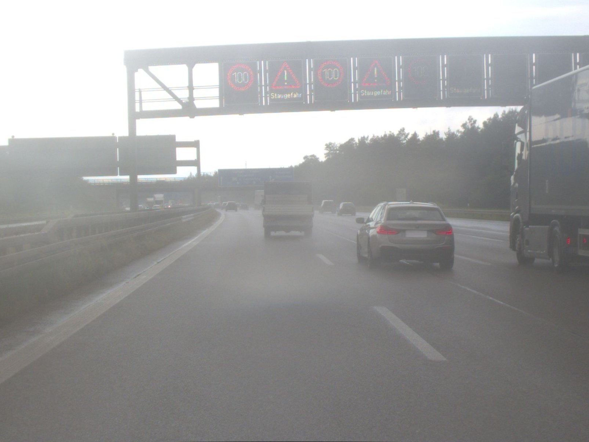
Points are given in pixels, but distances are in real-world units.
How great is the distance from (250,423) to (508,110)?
152 ft

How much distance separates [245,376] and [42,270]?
8918 millimetres

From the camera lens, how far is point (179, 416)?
8778 mm

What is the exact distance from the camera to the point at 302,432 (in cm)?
821

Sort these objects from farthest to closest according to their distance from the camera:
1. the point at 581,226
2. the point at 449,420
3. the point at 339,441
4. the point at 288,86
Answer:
the point at 288,86 → the point at 581,226 → the point at 449,420 → the point at 339,441

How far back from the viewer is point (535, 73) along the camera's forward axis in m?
53.5

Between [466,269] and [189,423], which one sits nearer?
[189,423]

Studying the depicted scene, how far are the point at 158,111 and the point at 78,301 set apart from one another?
35.4 m

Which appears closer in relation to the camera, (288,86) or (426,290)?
(426,290)

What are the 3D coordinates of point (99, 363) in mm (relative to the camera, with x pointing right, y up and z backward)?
(-1774, -1287, -11450)

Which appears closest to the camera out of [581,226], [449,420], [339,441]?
[339,441]

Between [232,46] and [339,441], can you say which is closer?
[339,441]

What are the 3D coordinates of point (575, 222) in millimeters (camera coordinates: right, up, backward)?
(5434, -32, -24427)

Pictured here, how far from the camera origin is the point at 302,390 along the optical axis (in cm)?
1027

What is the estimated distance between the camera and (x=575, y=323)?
1555 cm

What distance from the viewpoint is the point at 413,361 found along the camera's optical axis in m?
11.9

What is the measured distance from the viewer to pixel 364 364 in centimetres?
1146

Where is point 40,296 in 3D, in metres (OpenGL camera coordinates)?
(-3.58, -1.06, -17.77)

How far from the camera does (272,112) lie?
53.3 meters

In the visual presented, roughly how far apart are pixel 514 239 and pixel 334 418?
1739cm

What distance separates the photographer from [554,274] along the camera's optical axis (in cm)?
2453

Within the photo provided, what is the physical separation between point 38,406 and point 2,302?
6840mm

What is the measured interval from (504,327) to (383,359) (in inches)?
139
